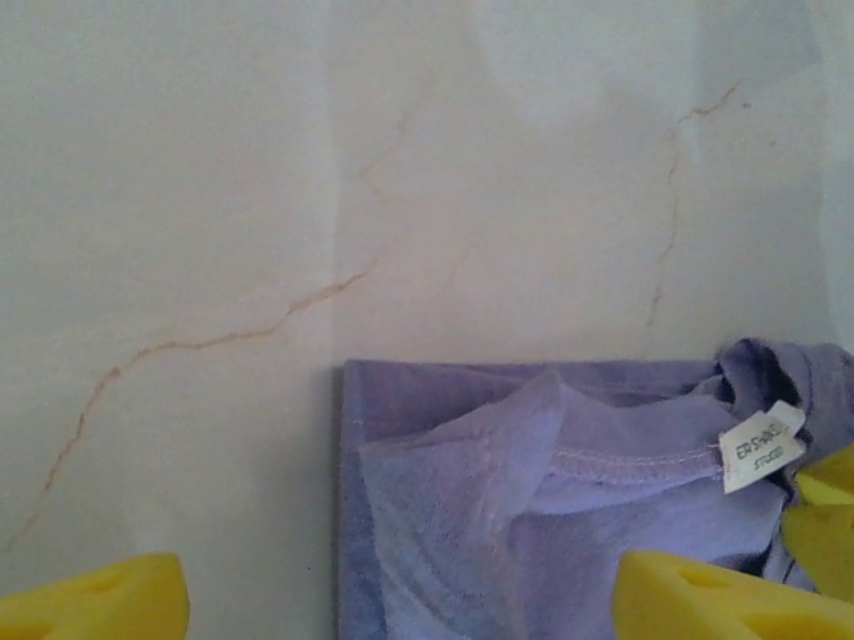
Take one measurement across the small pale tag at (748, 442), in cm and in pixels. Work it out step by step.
Physical size ≈ 1.6 cm
Edge pixels: (738, 424), (767, 474)
Size in the image = √((767 − 738)² + (474 − 424)²) = 58 px
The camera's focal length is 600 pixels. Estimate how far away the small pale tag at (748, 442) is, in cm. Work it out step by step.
Distance = focal length × physical size / size in the image = 600 × 1.6 / 58 = 16.6 cm
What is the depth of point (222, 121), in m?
0.146
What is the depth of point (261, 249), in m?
0.146
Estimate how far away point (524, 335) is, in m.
0.185
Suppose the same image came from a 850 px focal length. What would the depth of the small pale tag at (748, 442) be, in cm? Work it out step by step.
Distance = focal length × physical size / size in the image = 850 × 1.6 / 58 = 23.4 cm
